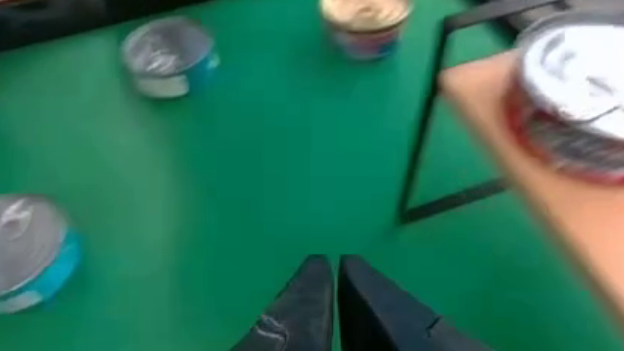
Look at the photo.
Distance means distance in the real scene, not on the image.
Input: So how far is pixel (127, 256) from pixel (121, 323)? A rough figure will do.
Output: 53 mm
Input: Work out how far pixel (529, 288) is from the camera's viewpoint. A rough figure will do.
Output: 349 mm
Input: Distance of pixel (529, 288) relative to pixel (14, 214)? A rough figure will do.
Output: 378 mm
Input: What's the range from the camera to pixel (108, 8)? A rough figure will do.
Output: 543 mm
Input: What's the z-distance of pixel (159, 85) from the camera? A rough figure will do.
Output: 459 mm
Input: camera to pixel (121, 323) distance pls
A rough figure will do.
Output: 337 mm
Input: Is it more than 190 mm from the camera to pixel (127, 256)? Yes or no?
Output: yes
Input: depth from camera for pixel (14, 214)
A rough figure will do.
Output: 355 mm
